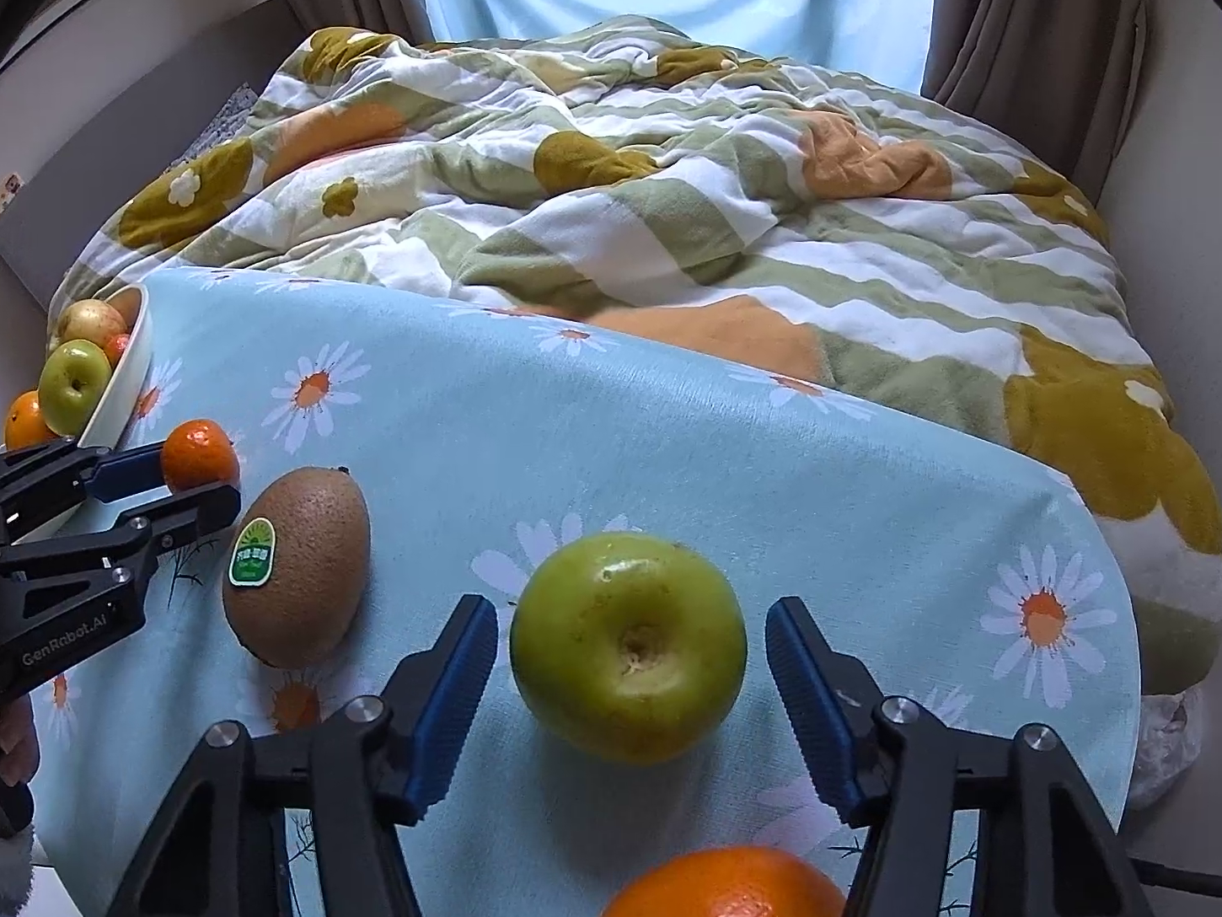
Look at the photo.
Drawing a vertical divider line midway between the green apple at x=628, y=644 and the orange at x=197, y=453, which side of it is the orange at x=197, y=453 on, left or right?
a) left
b) right
a)
If the arm drove the camera straight at either of the green apple or the orange at x=197, y=453 at the same speed, which would leave more time to stop before impact?
a) the orange
b) the green apple
a)
Tearing strips off a print of this image starting at its top, which of the orange at x=197, y=453 or the green apple is torn away first?
a) the orange
b) the green apple
a)
If the green apple is pushed straight away from the orange at x=197, y=453, which way does the green apple slide in the image, left or right?
a) right
b) left
a)
If you crop this photo a little at a time from the bottom edge, which of the green apple or the orange at x=197, y=453 gets cut off first?
a) the green apple
b) the orange
a)
